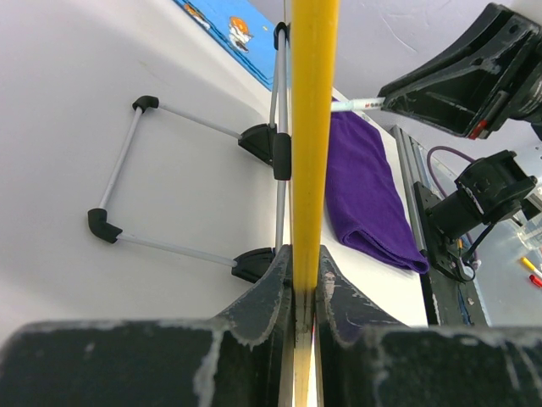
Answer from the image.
The off-center distance of the purple cloth at (365,207) from the gripper centerline is 7.1 cm to the right.
The forward distance from the fingertips along the approach axis to the purple cloth at (365,207) is 19.9 cm.
